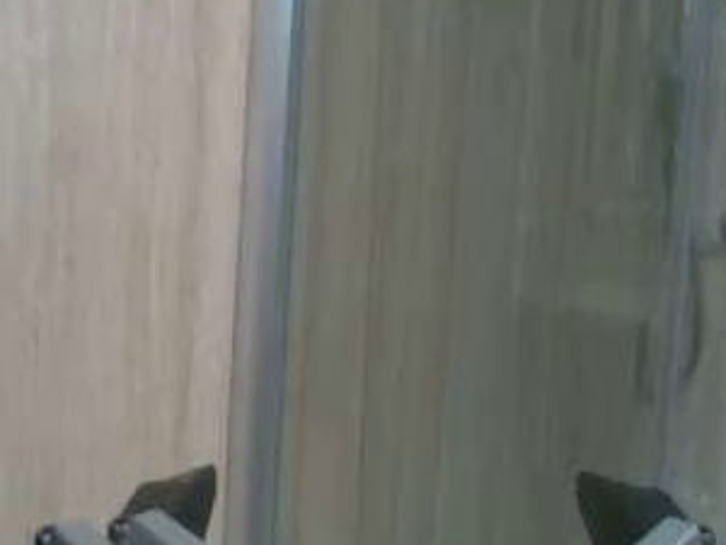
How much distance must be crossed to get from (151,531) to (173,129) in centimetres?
48.4

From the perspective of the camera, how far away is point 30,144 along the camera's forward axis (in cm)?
46.4

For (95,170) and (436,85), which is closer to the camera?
(95,170)

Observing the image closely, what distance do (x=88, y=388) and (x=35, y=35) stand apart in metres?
0.178

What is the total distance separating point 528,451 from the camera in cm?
66.1

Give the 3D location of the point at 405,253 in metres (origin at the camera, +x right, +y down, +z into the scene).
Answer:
(0.037, -0.013, 0.687)

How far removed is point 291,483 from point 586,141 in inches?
13.58

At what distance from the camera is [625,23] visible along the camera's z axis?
619 mm

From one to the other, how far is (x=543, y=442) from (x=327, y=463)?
0.630ft

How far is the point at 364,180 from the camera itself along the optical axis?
697mm

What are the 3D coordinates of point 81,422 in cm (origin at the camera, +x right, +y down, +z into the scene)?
(-18.7, 7.4, 52.8)

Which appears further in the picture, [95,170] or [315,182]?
[315,182]

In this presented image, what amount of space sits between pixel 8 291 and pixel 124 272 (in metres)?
0.105

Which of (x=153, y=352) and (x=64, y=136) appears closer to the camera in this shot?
(x=64, y=136)

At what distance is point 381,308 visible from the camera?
69.6 cm

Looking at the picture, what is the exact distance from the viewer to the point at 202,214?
0.644 m

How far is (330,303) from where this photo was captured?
0.713 meters

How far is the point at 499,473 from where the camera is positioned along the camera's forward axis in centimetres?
66.9

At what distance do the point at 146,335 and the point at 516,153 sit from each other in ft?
1.029

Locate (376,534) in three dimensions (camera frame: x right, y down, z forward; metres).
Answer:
(0.012, 0.172, 0.706)

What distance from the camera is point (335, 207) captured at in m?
0.708
